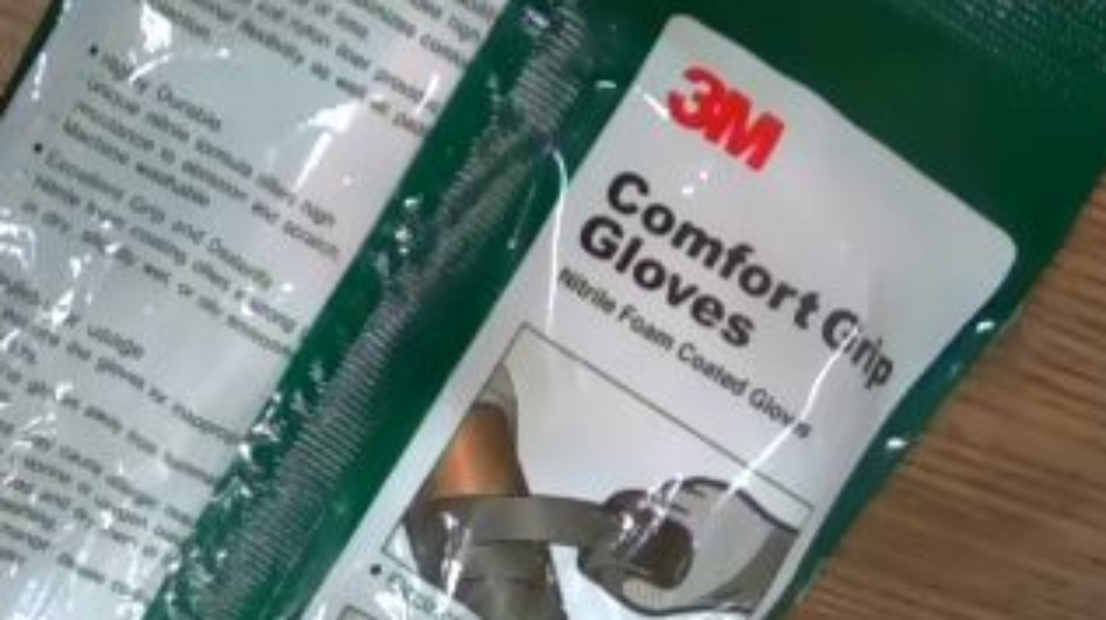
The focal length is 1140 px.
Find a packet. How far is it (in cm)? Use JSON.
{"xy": [568, 113], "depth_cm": 15.4}
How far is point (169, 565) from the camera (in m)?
0.161
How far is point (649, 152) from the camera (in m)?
0.154
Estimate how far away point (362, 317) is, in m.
0.157
